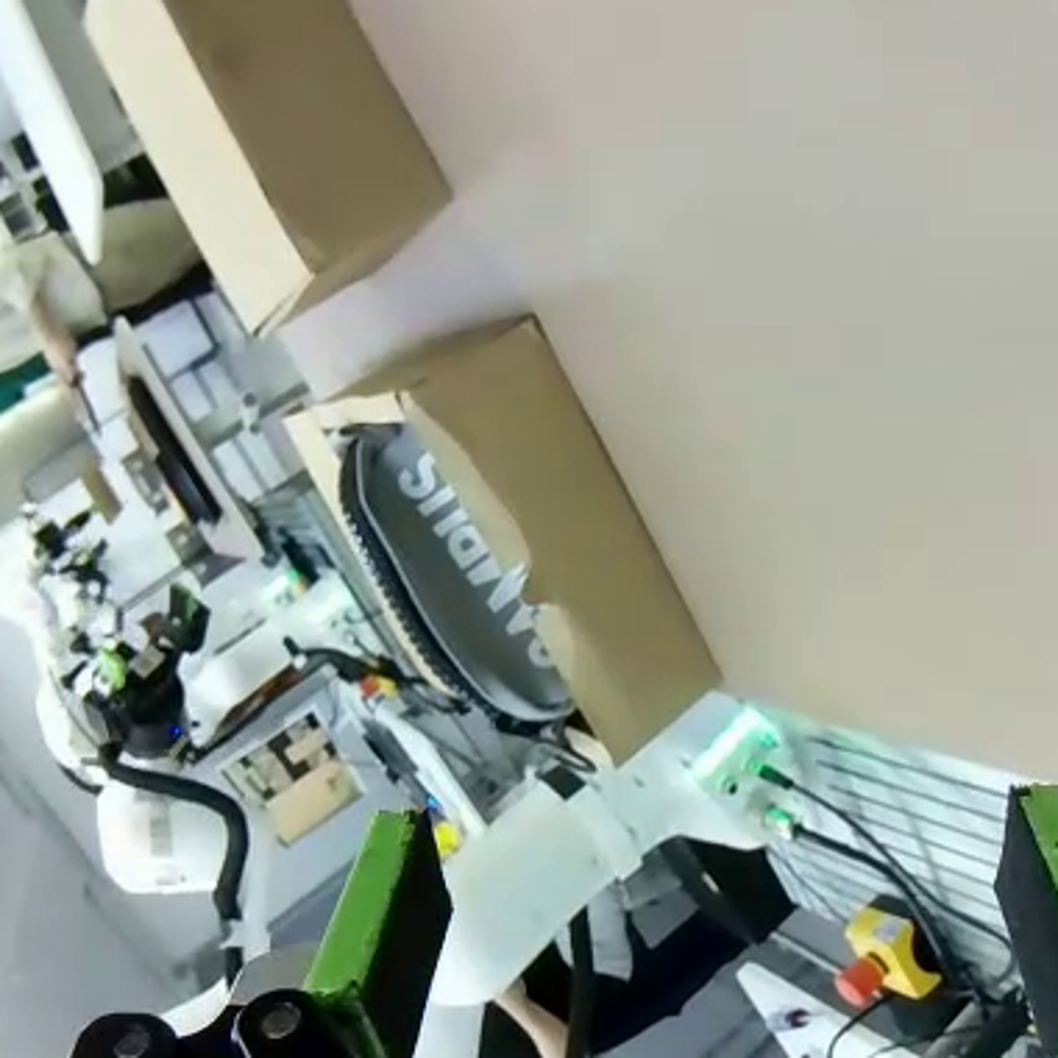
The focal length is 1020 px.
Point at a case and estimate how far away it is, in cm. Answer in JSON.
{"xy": [463, 591], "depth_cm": 59.3}
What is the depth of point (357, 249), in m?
0.465
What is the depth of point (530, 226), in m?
0.454
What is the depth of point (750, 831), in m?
0.912
